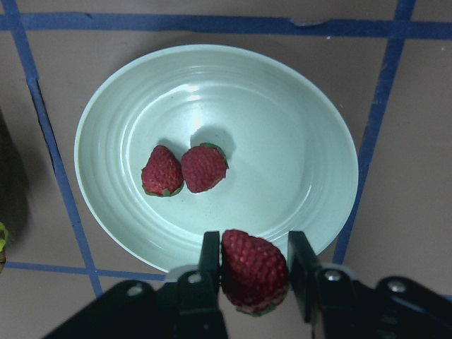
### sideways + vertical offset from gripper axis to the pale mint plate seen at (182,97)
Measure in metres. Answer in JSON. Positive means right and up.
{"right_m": -0.045, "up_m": 0.072}

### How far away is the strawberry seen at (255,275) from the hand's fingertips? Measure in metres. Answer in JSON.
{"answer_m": 0.031}

